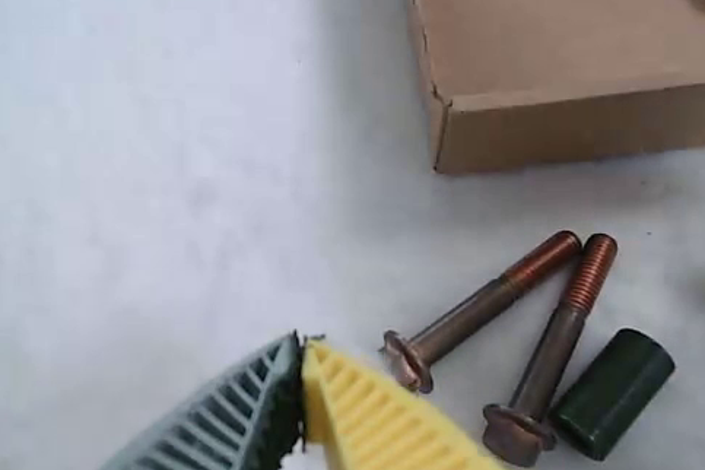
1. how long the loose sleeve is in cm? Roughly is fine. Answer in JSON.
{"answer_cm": 4}
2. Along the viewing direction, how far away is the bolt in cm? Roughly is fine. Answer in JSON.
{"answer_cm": 20}
